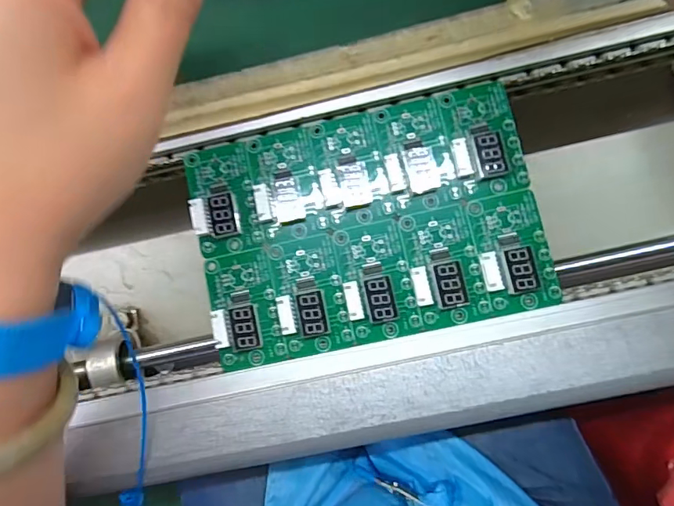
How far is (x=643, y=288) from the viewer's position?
0.255m

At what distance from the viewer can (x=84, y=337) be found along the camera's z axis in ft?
0.538

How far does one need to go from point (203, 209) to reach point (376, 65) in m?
0.122

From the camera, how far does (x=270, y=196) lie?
0.256 meters

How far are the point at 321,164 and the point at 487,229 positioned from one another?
0.096 metres

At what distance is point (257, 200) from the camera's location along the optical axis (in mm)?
254

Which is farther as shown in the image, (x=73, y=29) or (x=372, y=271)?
(x=372, y=271)

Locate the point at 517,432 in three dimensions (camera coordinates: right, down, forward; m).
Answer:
(0.145, 0.146, 0.394)

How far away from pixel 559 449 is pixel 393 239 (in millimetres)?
264

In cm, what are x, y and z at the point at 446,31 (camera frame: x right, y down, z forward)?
(5.7, -11.7, 25.4)

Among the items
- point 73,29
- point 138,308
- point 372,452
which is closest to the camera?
point 73,29

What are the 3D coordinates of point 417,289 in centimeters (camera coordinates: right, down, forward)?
(4.2, 1.9, 25.1)

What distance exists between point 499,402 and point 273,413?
0.367 ft

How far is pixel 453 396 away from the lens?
9.33 inches

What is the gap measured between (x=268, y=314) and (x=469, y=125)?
151 millimetres

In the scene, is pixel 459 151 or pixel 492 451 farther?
pixel 492 451

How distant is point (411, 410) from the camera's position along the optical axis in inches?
9.28

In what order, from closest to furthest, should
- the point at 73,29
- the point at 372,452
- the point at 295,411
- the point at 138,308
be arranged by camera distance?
the point at 73,29
the point at 295,411
the point at 138,308
the point at 372,452

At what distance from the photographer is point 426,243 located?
0.257 metres

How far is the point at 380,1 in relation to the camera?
11.61 inches

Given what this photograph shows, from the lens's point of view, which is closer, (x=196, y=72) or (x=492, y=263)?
(x=492, y=263)

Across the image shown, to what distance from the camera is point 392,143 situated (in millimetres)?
262
